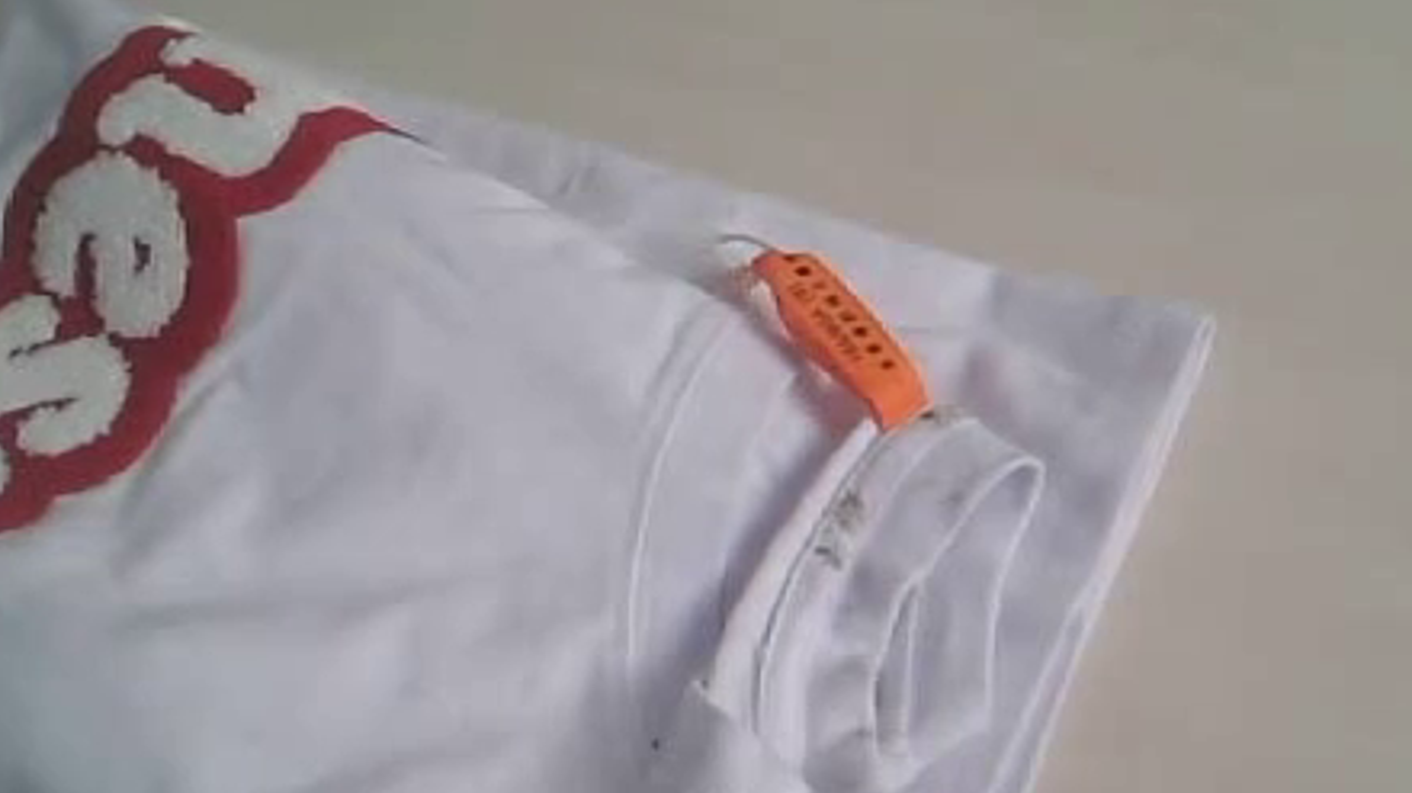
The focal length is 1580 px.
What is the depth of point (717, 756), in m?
0.313
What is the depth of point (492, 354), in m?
0.363
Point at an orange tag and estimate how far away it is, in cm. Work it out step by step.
Pixel: (826, 319)
Edge pixels: (760, 253), (919, 412)
Span in the image = sqrt((919 - 760)**2 + (412 - 253)**2) = 225 px
Actual span ~ 5.4 cm
Depth = focal length * actual span / span in the image = 1580 * 5.4 / 225 = 37.9 cm
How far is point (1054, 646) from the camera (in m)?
0.333
